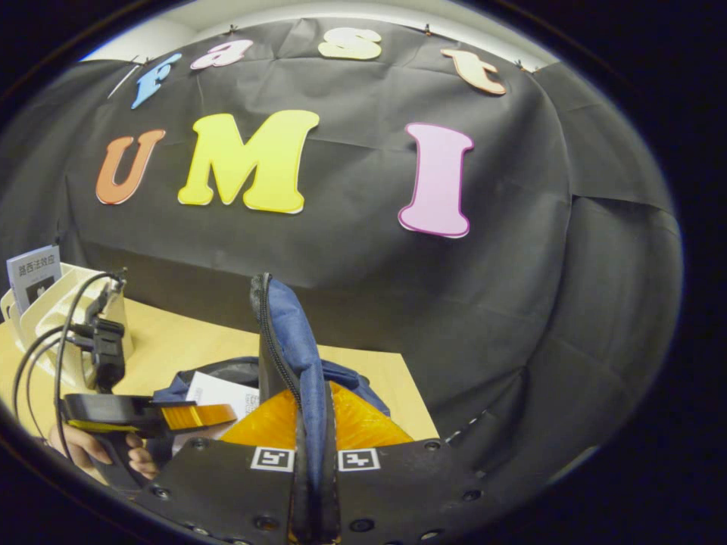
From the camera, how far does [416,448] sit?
0.207 feet

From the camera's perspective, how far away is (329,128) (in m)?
0.504

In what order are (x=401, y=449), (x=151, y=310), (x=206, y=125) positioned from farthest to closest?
(x=151, y=310) > (x=206, y=125) > (x=401, y=449)

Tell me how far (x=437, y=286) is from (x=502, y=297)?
0.187 metres

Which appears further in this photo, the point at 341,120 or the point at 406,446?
the point at 341,120

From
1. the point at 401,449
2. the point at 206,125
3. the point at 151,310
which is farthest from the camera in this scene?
the point at 151,310

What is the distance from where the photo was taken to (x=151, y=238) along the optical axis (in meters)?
0.514

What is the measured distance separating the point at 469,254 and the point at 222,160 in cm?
66.0

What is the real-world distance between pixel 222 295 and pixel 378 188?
481 mm

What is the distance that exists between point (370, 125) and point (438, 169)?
19.9cm

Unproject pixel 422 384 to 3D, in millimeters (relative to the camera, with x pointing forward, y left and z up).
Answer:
(629, -181, -349)

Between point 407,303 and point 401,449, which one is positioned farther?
point 407,303

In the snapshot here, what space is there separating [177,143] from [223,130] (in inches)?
6.42

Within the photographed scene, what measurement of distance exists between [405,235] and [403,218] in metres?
0.043

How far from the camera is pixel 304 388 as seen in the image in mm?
109

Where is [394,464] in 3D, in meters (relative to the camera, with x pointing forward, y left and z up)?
(0.055, -0.014, -0.066)

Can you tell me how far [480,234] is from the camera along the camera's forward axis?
54.1 centimetres

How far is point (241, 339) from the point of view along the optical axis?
0.561 meters

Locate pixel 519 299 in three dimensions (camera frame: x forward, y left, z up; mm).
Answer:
(560, -414, -65)

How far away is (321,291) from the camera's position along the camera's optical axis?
0.561m

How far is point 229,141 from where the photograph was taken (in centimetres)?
49.6

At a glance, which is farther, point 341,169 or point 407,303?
point 407,303

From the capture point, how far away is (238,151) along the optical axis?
0.504m
